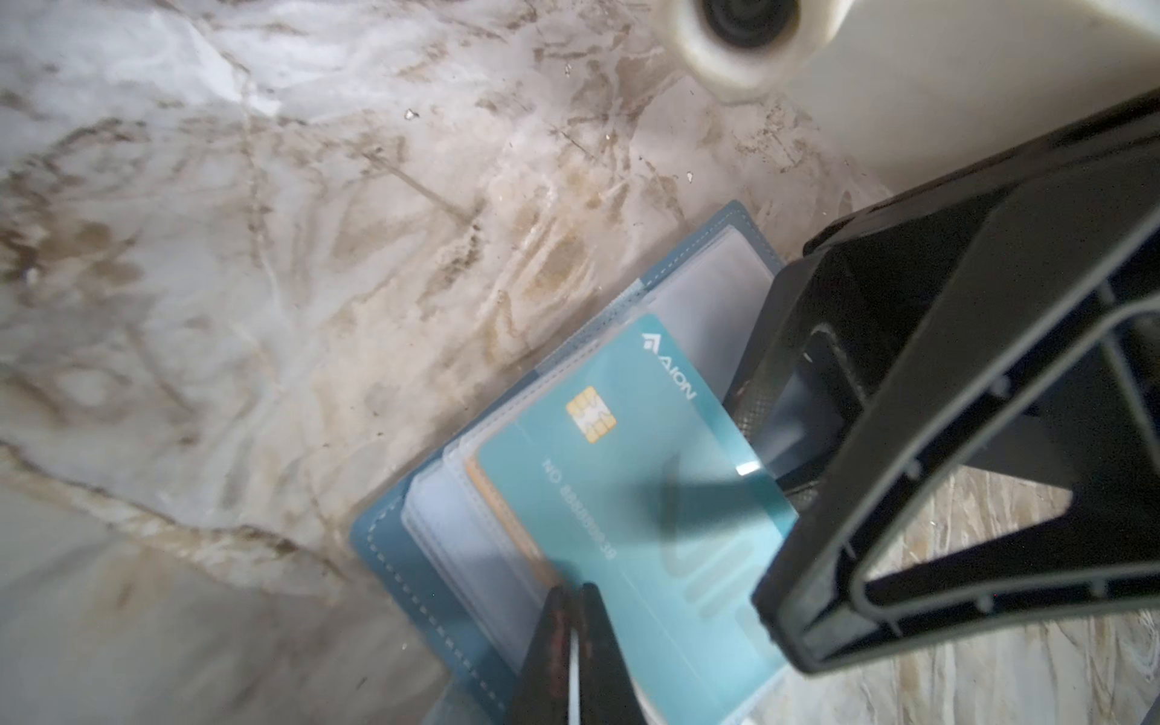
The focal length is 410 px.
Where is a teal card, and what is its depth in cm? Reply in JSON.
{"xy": [626, 472], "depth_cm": 10.1}
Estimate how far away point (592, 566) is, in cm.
9.8
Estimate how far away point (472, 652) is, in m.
0.09
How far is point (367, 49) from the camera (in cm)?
12.3
